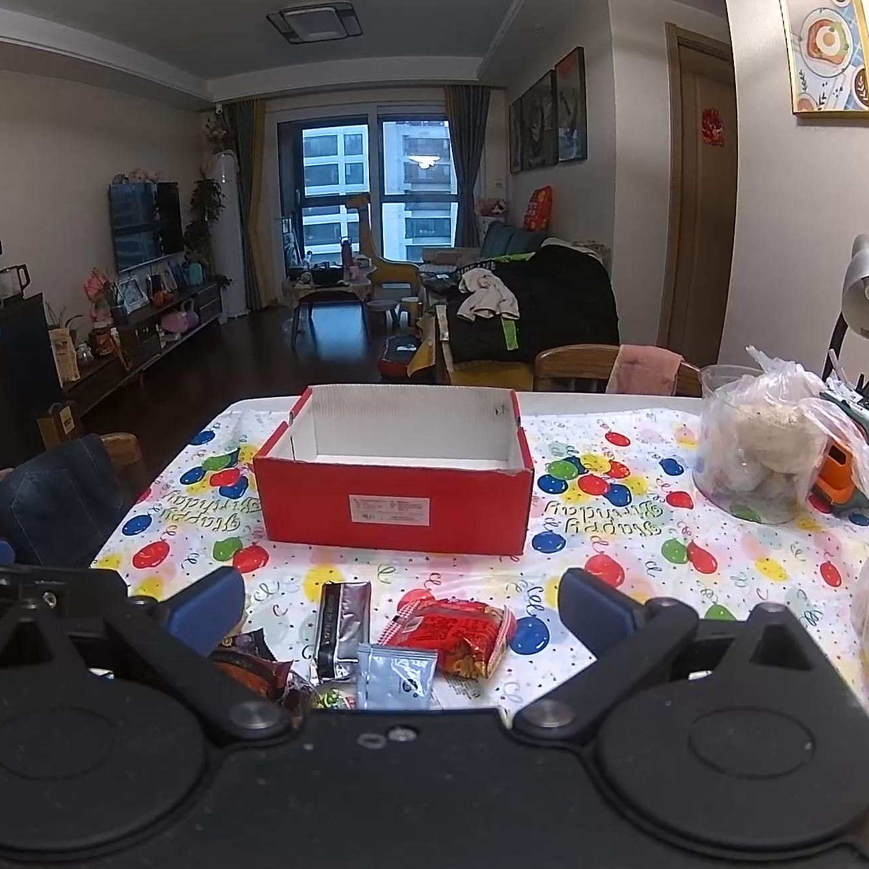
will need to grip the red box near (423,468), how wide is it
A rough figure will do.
Around 11in
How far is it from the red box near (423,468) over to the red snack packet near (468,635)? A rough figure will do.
Around 7in
